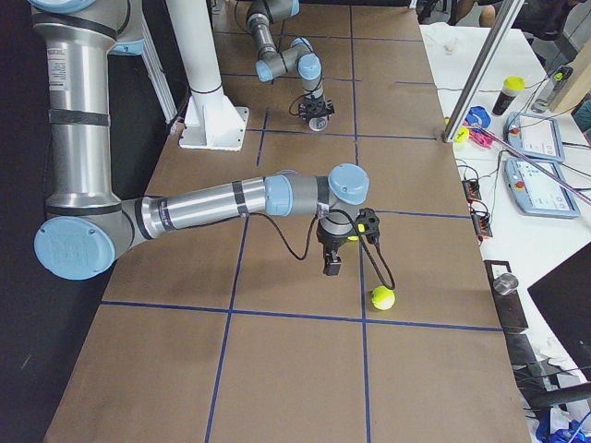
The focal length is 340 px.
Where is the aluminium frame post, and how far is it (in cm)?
(507, 14), 101.6 cm
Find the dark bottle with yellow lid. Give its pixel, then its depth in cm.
(512, 85), 155.9 cm
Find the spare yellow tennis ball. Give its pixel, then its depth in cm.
(462, 135), 155.2 cm
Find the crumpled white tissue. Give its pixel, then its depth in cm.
(444, 39), 210.7 cm
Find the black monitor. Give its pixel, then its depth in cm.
(563, 293), 88.1 cm
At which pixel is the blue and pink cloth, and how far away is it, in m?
(479, 115), 1.678 m
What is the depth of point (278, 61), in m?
1.258
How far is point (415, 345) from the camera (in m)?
0.964
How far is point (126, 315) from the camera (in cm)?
101.3
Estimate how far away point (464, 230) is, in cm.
118.7
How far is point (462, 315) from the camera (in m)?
1.013
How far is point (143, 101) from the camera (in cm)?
138.8
